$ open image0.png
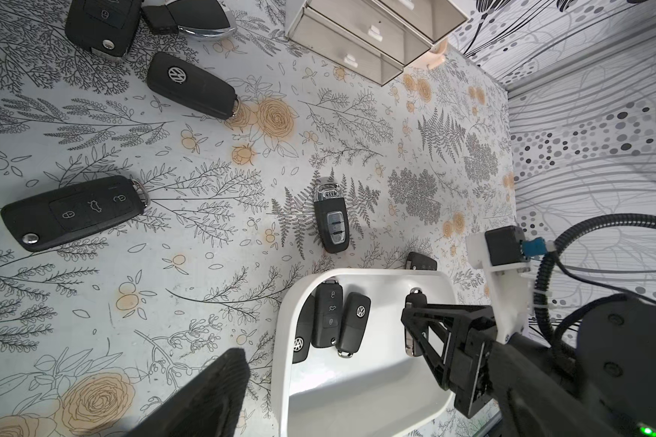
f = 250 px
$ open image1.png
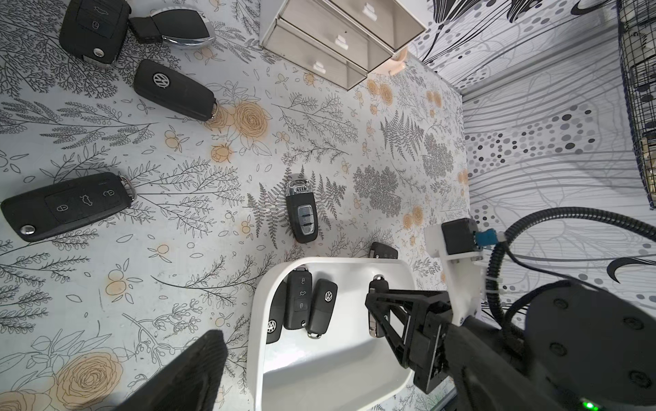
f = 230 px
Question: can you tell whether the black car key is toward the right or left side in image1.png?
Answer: left

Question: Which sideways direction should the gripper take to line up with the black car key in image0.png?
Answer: left

